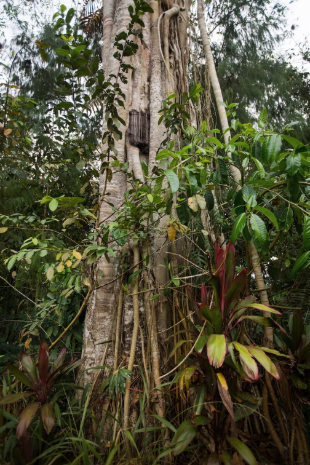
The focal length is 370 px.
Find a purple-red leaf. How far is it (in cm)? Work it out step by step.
Location: (43, 361)
Endpoints: (43, 341), (43, 384)
Apparent size = 384 - 341 = 43 px
True size ≈ 33.6 cm
Distance = focal length · true size / apparent size = 370 · 33.6 / 43 = 289.1 cm
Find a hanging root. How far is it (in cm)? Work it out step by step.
Location: (133, 344)
Endpoints: (127, 451), (136, 244)
Apparent size = √((136 - 127)² + (451 - 244)²) = 207 px
True size ≈ 182.4 cm
Distance = focal length · true size / apparent size = 370 · 182.4 / 207 = 326.0 cm
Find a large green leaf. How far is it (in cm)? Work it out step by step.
Location: (247, 361)
Endpoints: (234, 341), (256, 379)
Apparent size = √((256 - 234)² + (379 - 341)²) = 44 px
True size ≈ 28.2 cm
Distance = focal length · true size / apparent size = 370 · 28.2 / 44 = 237.1 cm
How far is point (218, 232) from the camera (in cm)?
397.3
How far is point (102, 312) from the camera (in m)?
3.534
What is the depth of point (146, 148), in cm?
433.4
